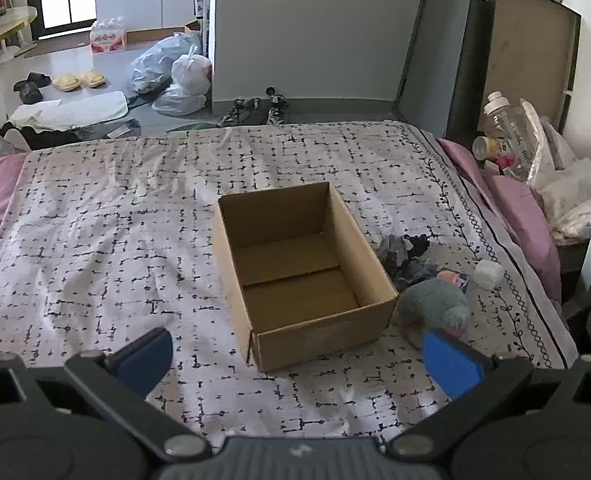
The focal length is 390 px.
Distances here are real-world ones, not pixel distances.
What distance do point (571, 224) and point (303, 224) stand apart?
573 millimetres

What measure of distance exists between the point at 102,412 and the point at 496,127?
99.4 centimetres

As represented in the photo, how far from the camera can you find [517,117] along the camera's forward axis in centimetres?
80.8

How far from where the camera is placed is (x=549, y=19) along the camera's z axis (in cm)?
76.4

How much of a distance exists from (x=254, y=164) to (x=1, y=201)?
51.5 centimetres

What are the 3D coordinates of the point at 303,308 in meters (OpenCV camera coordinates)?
(0.010, 0.086, 0.489)

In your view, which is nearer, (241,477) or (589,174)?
(241,477)

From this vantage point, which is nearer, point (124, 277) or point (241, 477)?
point (241, 477)

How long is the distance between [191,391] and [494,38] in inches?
37.68

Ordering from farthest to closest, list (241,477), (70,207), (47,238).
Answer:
1. (70,207)
2. (47,238)
3. (241,477)

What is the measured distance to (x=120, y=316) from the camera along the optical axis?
461 millimetres

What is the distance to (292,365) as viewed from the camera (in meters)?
0.442

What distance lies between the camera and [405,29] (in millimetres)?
1610

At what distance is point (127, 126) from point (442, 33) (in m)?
1.462

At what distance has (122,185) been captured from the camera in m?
0.648

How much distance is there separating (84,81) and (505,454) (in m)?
2.392

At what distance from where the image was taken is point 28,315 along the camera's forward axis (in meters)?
0.438

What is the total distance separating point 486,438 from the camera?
0.057 metres

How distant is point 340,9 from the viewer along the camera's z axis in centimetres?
149.4

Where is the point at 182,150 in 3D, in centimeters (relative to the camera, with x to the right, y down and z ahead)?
(-22.1, -17.6, 73.2)

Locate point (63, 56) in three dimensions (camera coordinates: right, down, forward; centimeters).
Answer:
(-168.8, -133.2, 224.2)

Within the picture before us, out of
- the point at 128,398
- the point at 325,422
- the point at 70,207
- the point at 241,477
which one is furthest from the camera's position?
the point at 70,207

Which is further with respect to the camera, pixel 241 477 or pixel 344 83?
pixel 344 83
